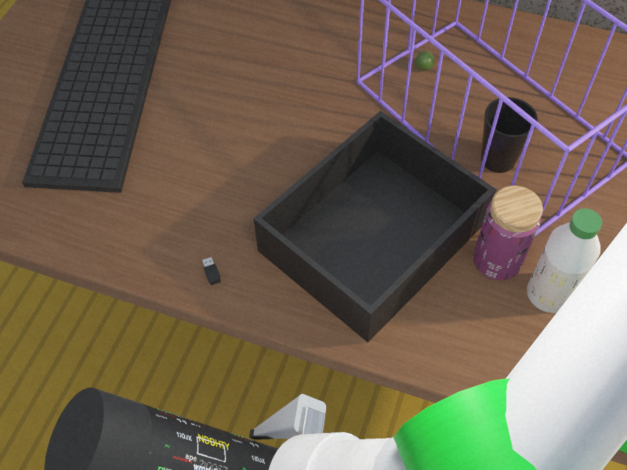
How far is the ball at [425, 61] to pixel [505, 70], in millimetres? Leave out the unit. 123
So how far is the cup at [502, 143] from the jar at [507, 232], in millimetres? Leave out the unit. 161
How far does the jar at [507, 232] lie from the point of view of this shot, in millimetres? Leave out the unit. 847
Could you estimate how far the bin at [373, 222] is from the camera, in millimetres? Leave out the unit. 979
